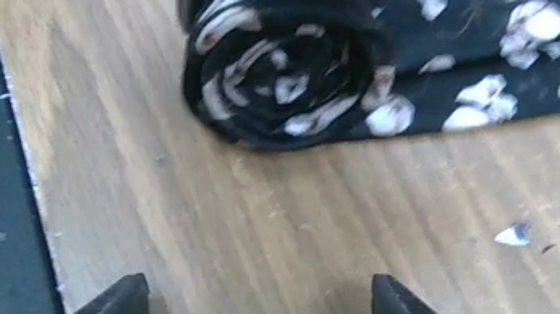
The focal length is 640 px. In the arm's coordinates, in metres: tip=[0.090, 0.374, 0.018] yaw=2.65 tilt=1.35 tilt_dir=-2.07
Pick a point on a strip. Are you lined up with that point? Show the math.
Strip: at (513, 25)
Where the gripper would land, going straight down: (256, 301)
Offset right in the picture ~ 0.073 m
Offset up in the picture ~ 0.079 m
Picture right, in the arm's axes = (cos(yaw), sin(yaw)) = (cos(2.65), sin(2.65)) = (-0.882, 0.472)
Picture up, in the arm's axes = (-sin(yaw), cos(yaw)) = (-0.472, -0.882)
Move = offset right * picture right + offset up * picture up = 0.073 * (-0.882, 0.472) + 0.079 * (-0.472, -0.882) = (-0.102, -0.035) m
Target = tip + move = (0.090, 0.374) + (-0.102, -0.035) = (-0.012, 0.339) m
Distance to move = sqrt((-0.102)**2 + (-0.035)**2) = 0.108 m
Lined up (within 0.02 m)? 0.108 >= 0.02, so no
